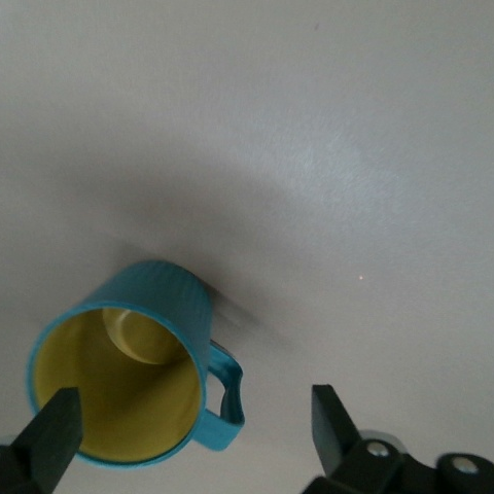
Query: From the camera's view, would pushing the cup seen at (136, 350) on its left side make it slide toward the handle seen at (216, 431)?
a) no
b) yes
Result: b)
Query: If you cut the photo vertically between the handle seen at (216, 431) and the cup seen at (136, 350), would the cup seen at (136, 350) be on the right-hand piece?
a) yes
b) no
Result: b)
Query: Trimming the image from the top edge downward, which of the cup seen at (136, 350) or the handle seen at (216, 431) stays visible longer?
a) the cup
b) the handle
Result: b)
